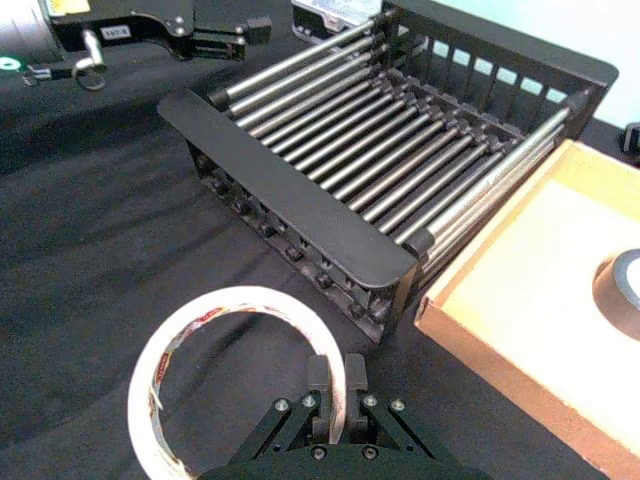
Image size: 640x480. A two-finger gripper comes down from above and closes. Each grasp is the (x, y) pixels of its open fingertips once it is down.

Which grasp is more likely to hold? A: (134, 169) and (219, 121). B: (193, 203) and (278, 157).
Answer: B

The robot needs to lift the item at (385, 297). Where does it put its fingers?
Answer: [[241, 258], [329, 189]]

